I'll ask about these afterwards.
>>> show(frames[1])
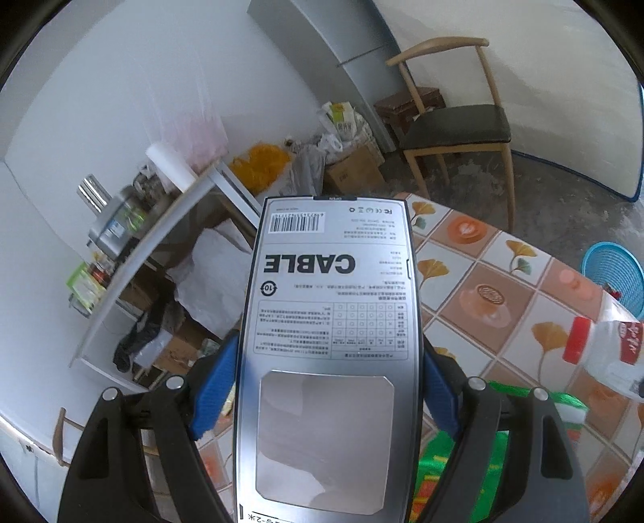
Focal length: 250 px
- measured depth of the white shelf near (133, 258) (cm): 64.3
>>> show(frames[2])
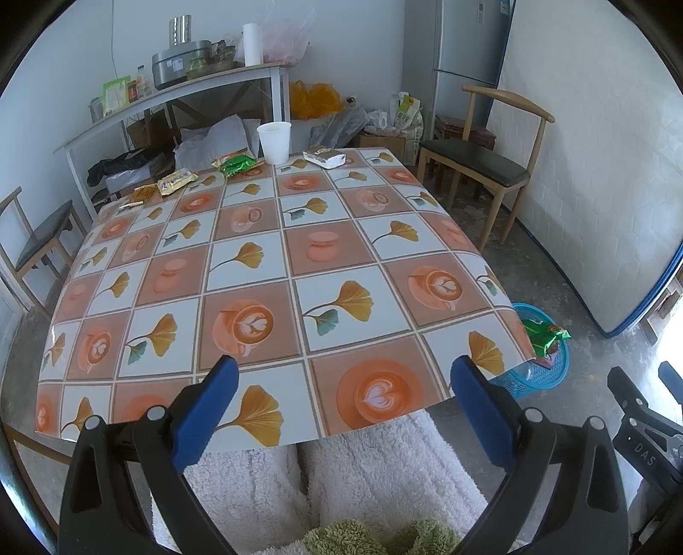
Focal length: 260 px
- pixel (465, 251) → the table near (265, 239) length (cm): 26.0
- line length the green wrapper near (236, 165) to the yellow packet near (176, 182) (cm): 14.2
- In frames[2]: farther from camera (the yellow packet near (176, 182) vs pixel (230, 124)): pixel (230, 124)
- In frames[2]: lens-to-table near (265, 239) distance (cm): 32.0
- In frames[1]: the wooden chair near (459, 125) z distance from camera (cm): 64.3
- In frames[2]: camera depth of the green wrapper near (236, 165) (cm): 44.6
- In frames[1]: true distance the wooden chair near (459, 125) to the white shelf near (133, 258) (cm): 119.1
